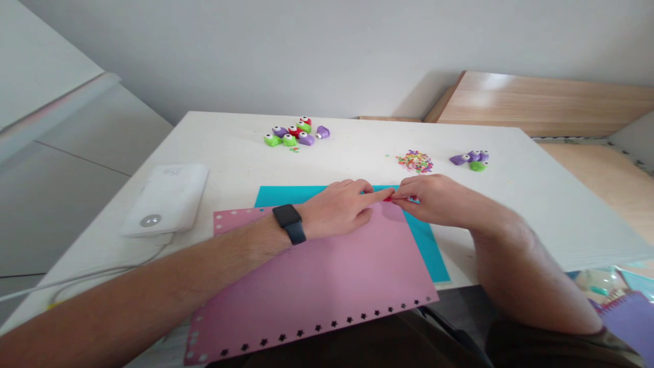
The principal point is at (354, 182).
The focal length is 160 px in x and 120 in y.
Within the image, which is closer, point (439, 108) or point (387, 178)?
point (387, 178)

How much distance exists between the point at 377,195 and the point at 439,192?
85mm

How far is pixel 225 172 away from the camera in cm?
29.6

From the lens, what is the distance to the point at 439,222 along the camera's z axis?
0.193m

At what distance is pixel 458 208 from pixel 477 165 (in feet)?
0.914

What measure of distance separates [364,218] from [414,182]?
0.343 feet

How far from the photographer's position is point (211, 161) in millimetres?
306

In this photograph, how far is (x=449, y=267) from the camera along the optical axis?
249 mm

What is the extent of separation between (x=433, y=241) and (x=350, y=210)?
17.3 cm

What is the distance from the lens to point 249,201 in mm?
271

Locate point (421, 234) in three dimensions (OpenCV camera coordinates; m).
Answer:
(0.115, 0.119, 0.272)

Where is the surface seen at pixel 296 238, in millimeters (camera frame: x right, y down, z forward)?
(-67, 86, 182)

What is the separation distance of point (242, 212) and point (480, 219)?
0.324m

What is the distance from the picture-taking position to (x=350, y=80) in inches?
32.92

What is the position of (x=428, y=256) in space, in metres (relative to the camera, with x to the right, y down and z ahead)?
(0.118, 0.159, 0.253)

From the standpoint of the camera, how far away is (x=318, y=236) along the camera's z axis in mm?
203

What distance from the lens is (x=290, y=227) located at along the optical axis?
0.582 feet

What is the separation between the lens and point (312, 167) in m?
0.333

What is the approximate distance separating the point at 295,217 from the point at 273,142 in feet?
0.834
